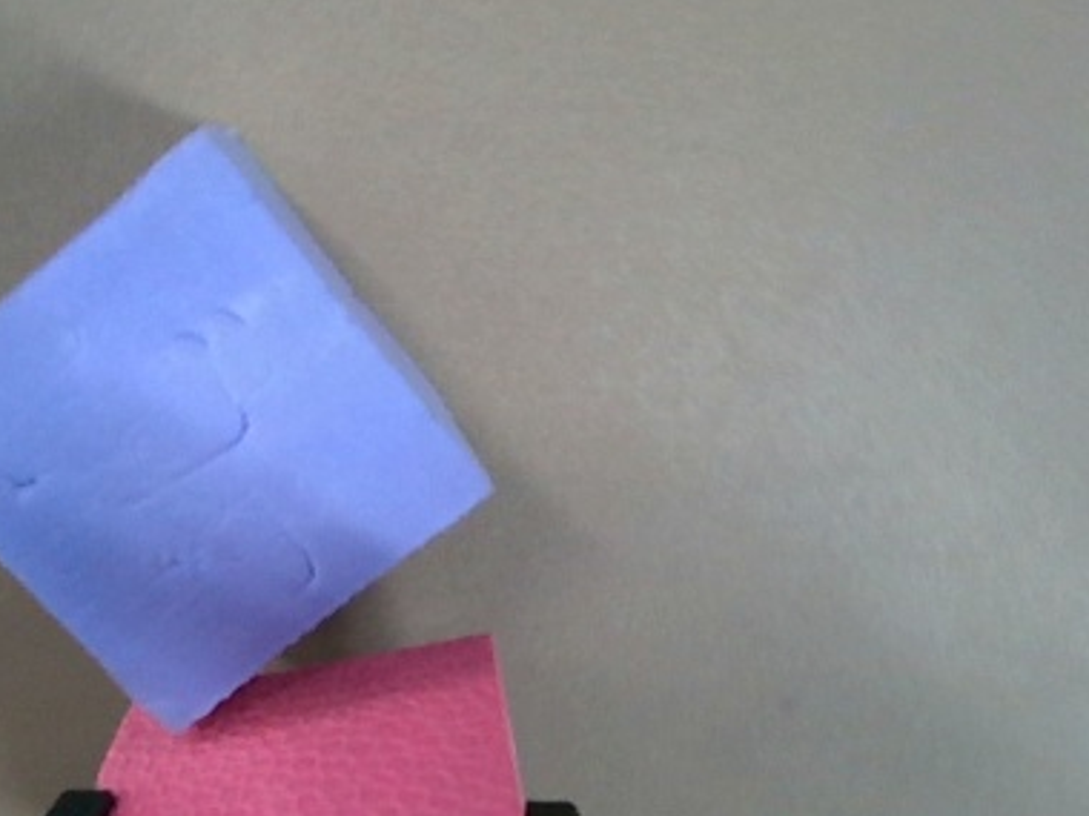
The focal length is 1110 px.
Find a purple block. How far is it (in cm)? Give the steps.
Location: (184, 436)
Endpoints: (40, 269), (336, 608)
Size in the image = √((336 - 40)² + (608 - 269)²) = 450 px
Physical size ≈ 5.9 cm
Distance from the camera = focal length · physical size / size in the image = 1110 · 5.9 / 450 = 14.6 cm
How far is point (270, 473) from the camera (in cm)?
14.9
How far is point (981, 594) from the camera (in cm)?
22.6
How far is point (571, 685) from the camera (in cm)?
22.5
